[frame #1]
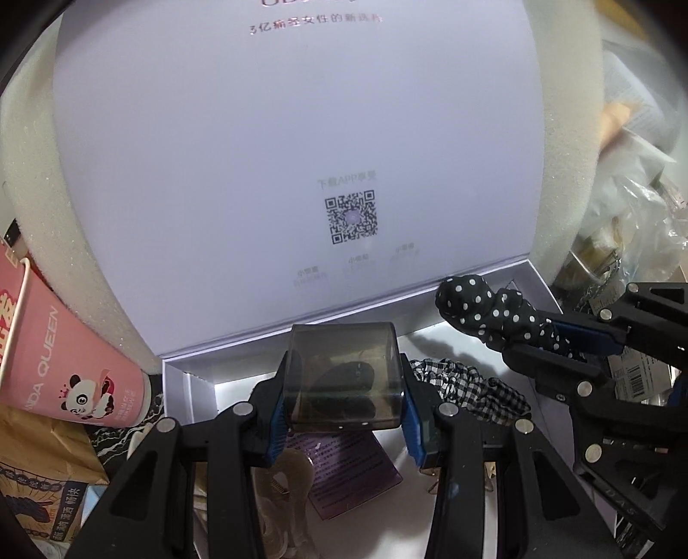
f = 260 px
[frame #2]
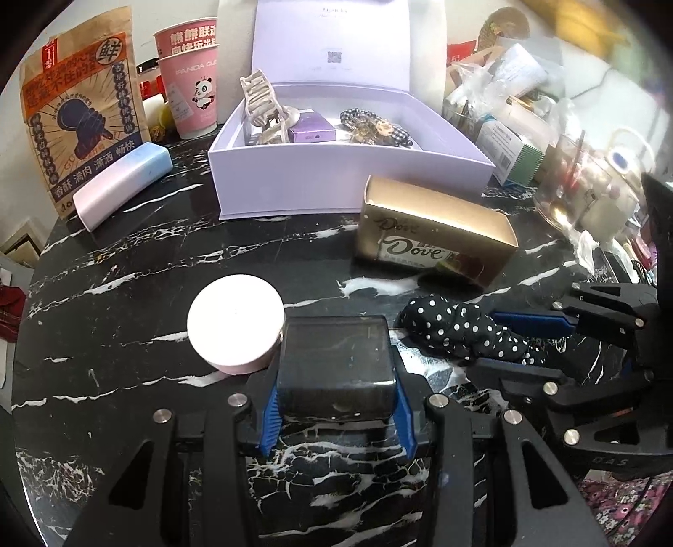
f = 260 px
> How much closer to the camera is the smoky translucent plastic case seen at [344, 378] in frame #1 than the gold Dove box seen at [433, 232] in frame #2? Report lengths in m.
0.048 m
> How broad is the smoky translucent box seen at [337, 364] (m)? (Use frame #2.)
0.044 m
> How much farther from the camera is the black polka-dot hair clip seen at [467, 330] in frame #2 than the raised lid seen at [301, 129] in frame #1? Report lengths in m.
0.050 m
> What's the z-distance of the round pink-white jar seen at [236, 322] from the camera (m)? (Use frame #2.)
0.116 m
